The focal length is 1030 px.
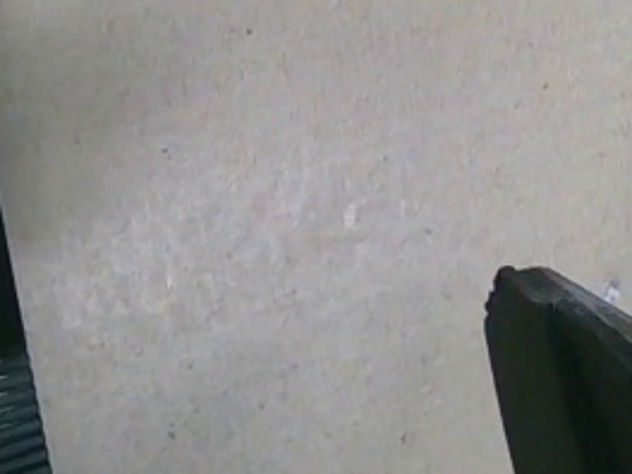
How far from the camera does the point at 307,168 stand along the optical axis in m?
0.228

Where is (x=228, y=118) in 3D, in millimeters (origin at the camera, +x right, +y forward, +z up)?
(-19, 217, 25)

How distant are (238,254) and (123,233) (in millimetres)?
27

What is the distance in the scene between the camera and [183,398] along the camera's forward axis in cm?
22.7

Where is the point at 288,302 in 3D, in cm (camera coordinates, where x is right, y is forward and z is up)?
(-0.7, 23.3, -1.4)

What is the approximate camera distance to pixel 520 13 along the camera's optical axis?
0.801 ft

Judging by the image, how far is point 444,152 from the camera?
0.797 feet

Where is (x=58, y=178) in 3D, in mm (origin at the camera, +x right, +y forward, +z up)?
(-52, 203, 12)

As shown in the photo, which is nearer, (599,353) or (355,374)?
(599,353)

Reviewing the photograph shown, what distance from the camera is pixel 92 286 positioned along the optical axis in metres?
0.212

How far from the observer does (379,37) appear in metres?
0.229

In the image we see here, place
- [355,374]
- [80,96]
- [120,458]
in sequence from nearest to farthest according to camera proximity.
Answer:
[80,96]
[120,458]
[355,374]

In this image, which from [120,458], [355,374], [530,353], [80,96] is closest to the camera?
[530,353]

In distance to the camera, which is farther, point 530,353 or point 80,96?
point 80,96

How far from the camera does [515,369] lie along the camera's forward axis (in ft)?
0.460

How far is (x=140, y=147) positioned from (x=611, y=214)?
0.420 feet

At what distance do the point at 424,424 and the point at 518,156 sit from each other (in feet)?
0.226

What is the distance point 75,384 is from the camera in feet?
0.706

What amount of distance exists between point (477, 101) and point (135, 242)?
0.289ft

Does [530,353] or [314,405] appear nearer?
[530,353]

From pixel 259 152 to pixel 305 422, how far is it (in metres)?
0.065

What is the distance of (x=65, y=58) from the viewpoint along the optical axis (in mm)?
198
